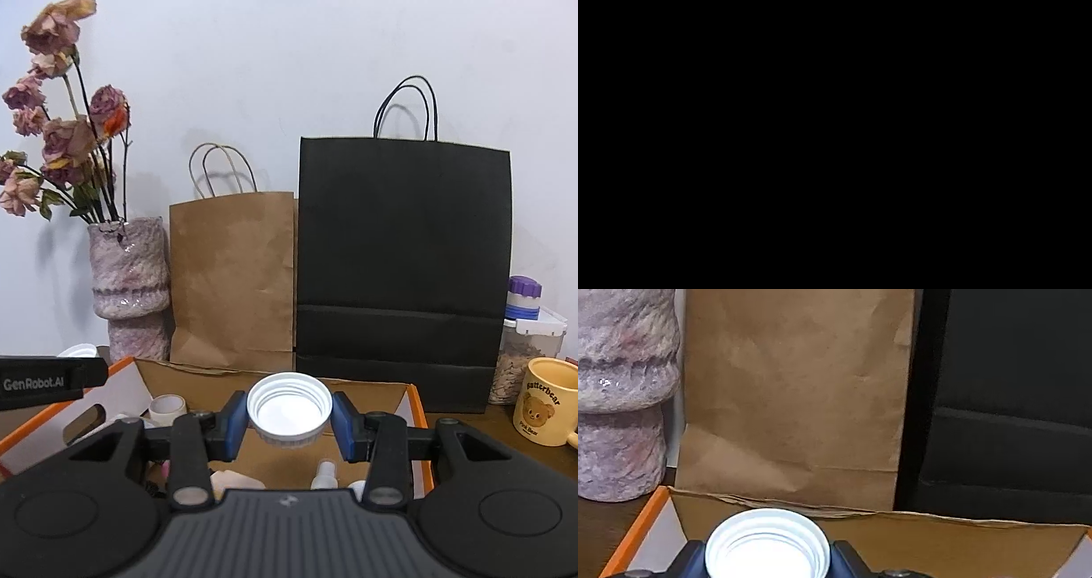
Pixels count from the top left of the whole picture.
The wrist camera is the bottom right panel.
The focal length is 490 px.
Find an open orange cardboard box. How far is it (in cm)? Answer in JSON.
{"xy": [635, 552], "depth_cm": 27.2}
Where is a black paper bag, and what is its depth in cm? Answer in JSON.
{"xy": [1054, 343], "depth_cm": 34.5}
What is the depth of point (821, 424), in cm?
42.8
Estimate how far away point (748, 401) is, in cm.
44.3
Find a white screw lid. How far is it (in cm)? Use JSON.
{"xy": [767, 567], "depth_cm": 14.6}
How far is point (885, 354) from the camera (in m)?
0.412
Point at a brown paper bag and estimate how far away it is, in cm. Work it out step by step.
Pixel: (799, 363)
Edges: (686, 307), (911, 325)
Size in pixels = sqrt((911 - 686)^2 + (325 - 307)^2) = 226 px
Real size: about 20.5 cm
Depth = focal length * real size / size in pixels = 490 * 20.5 / 226 = 44.4 cm
